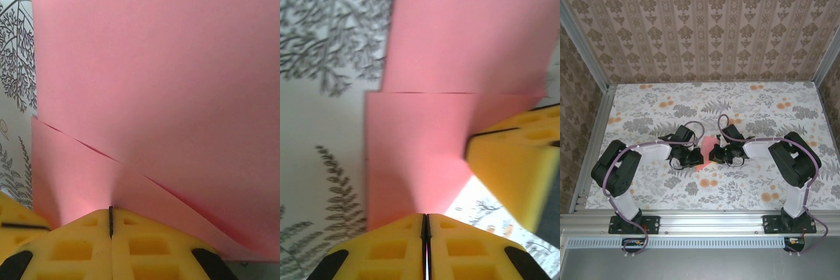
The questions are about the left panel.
Calculate the tool-frame translation, excluding approach, that aligns the gripper with the sheet at pixel (x=171, y=66). [mm]
right 14 millimetres and up 59 millimetres
Depth reading at the sheet at pixel (x=171, y=66) in mm?
~61 millimetres
